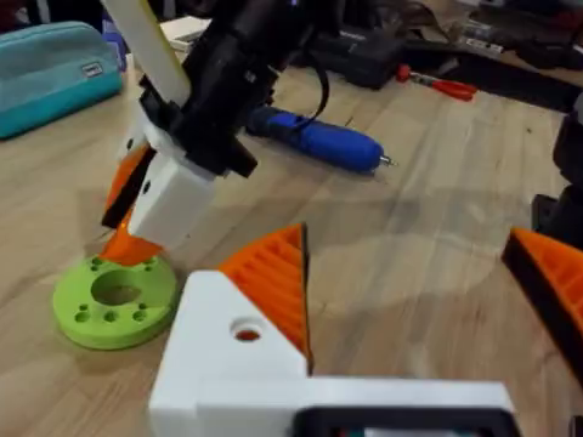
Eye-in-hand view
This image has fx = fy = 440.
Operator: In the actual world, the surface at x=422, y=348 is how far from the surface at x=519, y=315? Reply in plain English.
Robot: 114mm or so.
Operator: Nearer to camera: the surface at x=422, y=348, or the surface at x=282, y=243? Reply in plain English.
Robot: That's the surface at x=282, y=243.
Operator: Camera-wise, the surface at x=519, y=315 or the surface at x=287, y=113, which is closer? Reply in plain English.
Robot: The surface at x=519, y=315 is nearer the lens.
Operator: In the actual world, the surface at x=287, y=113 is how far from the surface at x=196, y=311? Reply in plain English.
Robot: Around 491mm, point to point.
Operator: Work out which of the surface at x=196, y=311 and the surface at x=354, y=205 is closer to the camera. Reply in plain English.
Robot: The nearer one is the surface at x=196, y=311.
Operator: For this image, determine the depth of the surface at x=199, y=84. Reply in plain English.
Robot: Looks like 291mm.
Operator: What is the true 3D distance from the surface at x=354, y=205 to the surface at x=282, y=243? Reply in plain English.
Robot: They're about 350mm apart.
